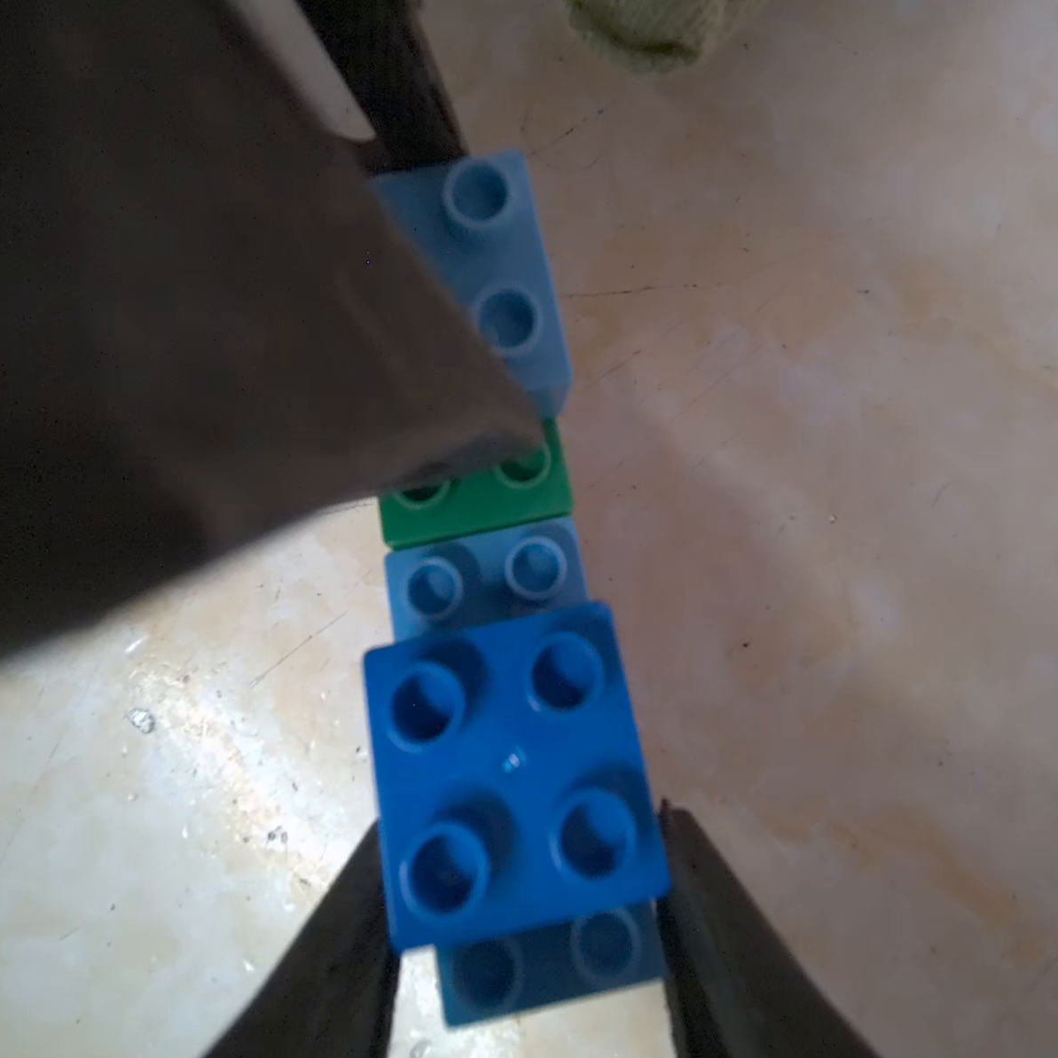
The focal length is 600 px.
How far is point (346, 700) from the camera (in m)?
0.172
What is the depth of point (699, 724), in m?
0.168
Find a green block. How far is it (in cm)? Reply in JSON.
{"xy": [521, 493], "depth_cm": 10.0}
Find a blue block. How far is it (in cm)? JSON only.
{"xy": [515, 807], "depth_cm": 7.8}
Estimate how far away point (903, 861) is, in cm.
15.9
